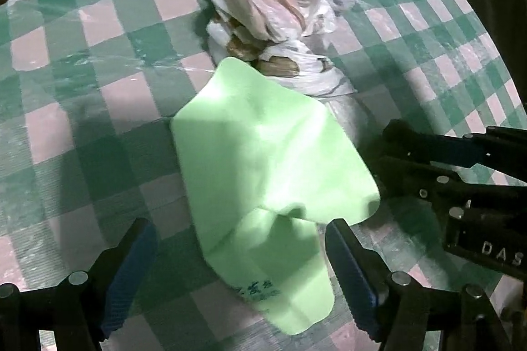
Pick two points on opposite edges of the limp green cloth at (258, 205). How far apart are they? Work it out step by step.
Real size ≈ 10.7 cm
Edge pixels: (208, 264), (334, 119)
Size in the image = √((334 - 208)² + (264 - 119)²) = 192 px
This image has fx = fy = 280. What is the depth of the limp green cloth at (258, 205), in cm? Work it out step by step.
Distance from the camera = focal length × real size / size in the image = 280 × 10.7 / 192 = 15.6 cm
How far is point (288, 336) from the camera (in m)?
0.139
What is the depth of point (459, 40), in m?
0.238
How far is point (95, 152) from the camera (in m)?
0.149
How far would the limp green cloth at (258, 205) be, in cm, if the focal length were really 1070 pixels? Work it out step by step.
Distance from the camera = focal length × real size / size in the image = 1070 × 10.7 / 192 = 59.6 cm
